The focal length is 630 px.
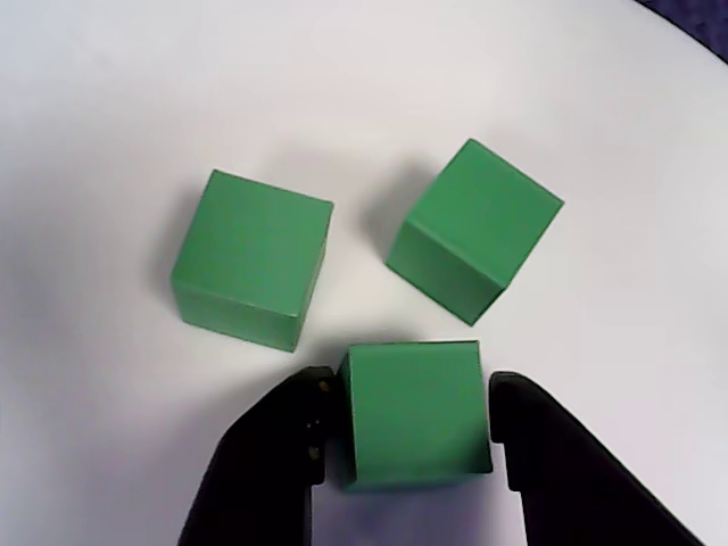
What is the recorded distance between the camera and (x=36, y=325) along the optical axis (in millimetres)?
111

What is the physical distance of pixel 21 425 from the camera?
0.101 m

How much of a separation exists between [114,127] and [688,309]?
15.2 cm

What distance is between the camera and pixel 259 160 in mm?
138

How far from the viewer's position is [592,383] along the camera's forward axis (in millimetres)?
133

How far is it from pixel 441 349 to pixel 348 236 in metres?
0.040

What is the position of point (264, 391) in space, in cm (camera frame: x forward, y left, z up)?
(11.9, 2.9, -2.4)

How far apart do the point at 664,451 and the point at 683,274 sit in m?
0.048

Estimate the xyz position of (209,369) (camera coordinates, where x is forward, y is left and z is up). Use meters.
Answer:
(0.117, 0.040, -0.020)

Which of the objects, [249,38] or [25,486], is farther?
[249,38]

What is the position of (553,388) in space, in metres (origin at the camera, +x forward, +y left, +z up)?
(0.131, -0.031, -0.026)

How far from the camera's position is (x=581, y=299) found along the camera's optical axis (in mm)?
140

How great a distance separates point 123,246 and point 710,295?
14.7cm

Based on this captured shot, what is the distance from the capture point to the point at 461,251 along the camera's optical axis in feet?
0.367

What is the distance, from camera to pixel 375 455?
0.099 m

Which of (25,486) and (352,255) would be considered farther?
(352,255)

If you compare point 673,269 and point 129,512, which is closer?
point 129,512

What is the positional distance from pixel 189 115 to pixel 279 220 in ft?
0.164

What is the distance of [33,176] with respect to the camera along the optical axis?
12.4cm

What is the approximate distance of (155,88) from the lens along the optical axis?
0.140m

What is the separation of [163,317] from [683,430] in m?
0.121
